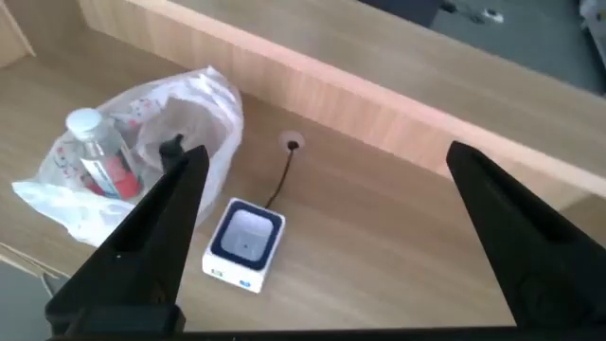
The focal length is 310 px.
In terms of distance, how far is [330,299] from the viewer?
0.443 meters

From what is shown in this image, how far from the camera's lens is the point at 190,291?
424mm

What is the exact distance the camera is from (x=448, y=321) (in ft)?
1.527

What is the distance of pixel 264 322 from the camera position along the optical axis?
0.416 m

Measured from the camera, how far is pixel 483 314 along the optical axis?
482 mm

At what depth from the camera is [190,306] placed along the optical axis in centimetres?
41.3

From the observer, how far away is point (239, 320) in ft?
1.350

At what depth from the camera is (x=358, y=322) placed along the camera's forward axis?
1.437 feet
